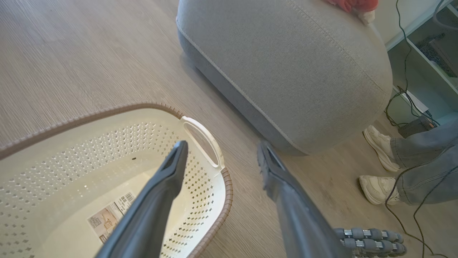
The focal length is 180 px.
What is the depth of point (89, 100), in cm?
40.2
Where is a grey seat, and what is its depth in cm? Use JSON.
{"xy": [293, 71], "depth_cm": 38.0}
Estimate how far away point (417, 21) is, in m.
1.125
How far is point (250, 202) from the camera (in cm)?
45.2
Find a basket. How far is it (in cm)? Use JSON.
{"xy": [107, 151], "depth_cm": 30.8}
